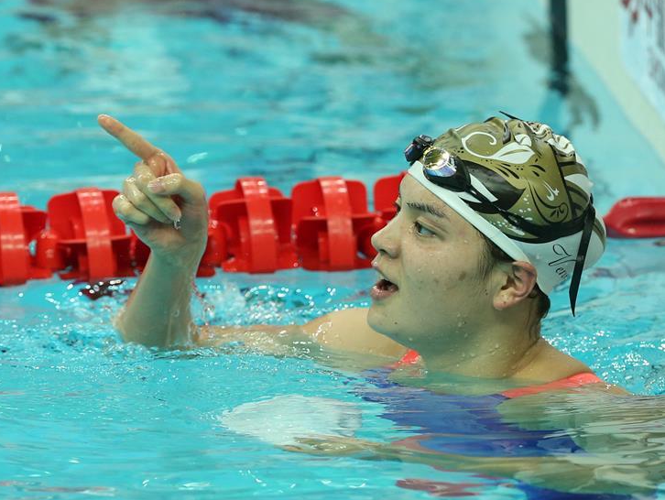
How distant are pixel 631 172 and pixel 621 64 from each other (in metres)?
1.58

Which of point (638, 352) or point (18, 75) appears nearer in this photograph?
point (638, 352)

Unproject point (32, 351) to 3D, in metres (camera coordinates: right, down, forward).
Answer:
(-0.80, 0.27, 6.96)

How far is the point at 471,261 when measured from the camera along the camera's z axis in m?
5.51

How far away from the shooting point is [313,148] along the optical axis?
37.1ft

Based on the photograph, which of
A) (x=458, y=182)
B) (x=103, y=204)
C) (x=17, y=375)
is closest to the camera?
(x=458, y=182)

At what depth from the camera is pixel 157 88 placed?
1269 cm

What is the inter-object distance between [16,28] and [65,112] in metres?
2.32

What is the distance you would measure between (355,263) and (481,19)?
691cm

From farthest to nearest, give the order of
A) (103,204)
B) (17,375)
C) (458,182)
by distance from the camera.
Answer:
(103,204) > (17,375) > (458,182)

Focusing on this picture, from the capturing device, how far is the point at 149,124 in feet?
38.2

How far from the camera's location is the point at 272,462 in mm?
5318

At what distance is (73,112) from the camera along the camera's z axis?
11.9 metres

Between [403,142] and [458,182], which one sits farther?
[403,142]

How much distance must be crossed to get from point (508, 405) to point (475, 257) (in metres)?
0.35

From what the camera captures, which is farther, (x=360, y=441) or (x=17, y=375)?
(x=17, y=375)

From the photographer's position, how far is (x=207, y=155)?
11053 mm

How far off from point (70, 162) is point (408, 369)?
15.9 feet

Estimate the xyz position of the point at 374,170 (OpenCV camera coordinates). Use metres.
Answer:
(0.17, -0.33, 10.79)

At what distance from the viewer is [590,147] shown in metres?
11.5

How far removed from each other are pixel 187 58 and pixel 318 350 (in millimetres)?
7111

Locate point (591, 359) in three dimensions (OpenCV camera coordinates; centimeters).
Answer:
(71, 30, 708)

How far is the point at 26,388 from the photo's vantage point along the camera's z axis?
20.5ft
